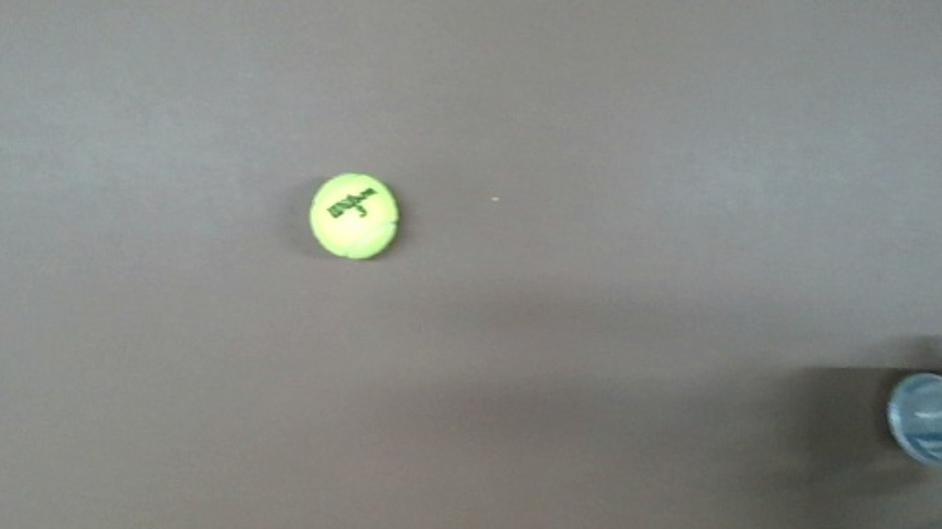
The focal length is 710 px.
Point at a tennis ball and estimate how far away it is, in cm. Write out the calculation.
Position in the image: (354, 209)
Edge pixels: (310, 216), (398, 216)
Span in pixels = 398 − 310 = 88 px
Physical span ≈ 7.0 cm
Distance from the camera = focal length × physical span / span in pixels = 710 × 7.0 / 88 = 56.5 cm
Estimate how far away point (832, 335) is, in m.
0.658
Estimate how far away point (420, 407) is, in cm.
63.9
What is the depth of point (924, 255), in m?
0.654
